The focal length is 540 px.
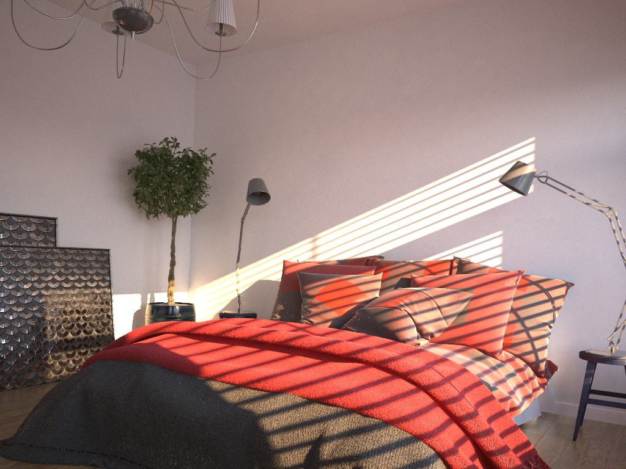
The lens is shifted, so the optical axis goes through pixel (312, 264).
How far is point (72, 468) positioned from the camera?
243 centimetres

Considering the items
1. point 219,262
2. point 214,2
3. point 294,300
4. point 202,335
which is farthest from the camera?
point 219,262

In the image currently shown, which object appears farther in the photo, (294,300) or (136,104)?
(136,104)

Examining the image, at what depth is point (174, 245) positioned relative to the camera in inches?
190

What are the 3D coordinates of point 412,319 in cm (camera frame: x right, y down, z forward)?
(57, 32, 308)

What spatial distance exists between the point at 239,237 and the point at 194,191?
575 millimetres

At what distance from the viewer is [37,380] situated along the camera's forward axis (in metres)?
3.91

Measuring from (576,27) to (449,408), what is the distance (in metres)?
2.92

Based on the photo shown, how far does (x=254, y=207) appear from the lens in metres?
5.06

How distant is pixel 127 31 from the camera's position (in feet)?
7.64

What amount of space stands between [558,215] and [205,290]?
3293mm

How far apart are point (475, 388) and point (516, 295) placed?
1332 millimetres

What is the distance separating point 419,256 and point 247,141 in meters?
2.05

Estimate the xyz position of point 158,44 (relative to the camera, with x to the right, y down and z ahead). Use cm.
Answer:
(-142, -202, 498)

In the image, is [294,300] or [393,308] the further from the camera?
[294,300]

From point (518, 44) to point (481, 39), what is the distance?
10.6 inches

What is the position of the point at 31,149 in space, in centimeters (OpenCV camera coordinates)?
(-214, -87, 411)

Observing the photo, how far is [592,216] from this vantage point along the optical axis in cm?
351

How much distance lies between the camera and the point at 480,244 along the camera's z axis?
3.91m

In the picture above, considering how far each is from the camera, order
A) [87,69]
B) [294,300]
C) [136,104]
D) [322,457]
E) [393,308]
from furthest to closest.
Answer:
1. [136,104]
2. [87,69]
3. [294,300]
4. [393,308]
5. [322,457]

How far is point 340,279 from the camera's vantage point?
377 cm

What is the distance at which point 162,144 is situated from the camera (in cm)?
517

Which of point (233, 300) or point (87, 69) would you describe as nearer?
point (87, 69)
